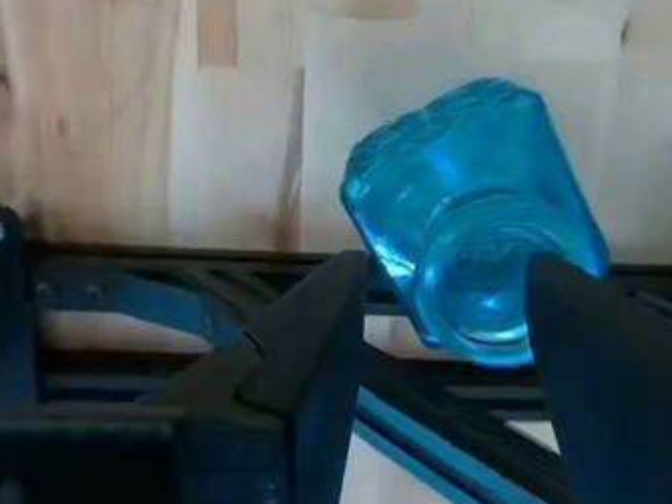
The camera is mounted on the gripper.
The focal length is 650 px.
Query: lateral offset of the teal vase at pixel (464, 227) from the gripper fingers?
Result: right: 7 mm
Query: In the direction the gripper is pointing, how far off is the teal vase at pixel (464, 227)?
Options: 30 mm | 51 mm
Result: 51 mm
